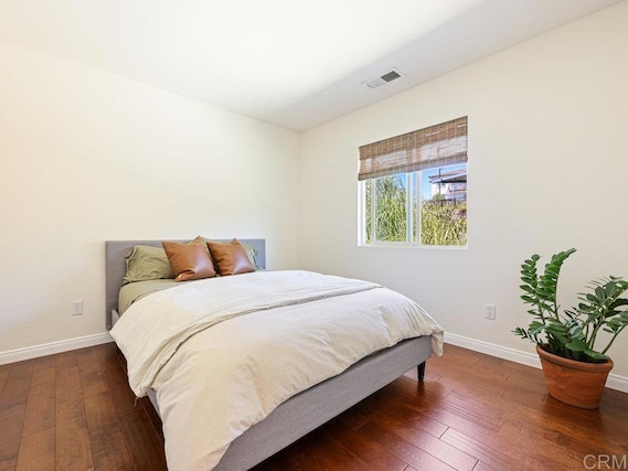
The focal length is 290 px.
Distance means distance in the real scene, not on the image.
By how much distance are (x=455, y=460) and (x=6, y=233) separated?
3294 millimetres

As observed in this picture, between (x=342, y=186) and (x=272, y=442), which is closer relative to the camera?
(x=272, y=442)

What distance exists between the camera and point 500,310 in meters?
2.47

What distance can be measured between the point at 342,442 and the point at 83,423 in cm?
137

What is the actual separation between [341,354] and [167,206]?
2454 millimetres

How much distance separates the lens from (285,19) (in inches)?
80.1

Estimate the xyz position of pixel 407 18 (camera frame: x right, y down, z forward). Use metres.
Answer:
(0.65, -1.54, 2.06)

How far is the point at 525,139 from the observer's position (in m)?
2.36

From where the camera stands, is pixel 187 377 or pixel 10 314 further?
pixel 10 314

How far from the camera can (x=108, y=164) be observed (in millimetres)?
2581

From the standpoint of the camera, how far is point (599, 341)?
208cm

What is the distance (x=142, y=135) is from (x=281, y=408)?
9.36 feet

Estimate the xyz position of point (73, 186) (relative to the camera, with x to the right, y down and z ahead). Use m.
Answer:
(-2.11, -0.43, 2.39)

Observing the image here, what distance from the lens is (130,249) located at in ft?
8.62

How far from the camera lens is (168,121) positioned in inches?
117

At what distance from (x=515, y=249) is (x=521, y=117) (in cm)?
106

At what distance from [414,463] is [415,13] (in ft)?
8.73

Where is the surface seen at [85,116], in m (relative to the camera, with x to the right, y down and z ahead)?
(-2.06, -1.07, 2.46)

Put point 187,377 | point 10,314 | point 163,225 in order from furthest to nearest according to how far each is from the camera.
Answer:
1. point 163,225
2. point 10,314
3. point 187,377

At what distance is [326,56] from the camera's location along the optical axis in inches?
97.5

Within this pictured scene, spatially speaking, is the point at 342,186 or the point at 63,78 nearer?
the point at 63,78

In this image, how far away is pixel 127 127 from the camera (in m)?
2.69

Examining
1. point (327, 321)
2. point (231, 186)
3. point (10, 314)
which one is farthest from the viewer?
point (231, 186)
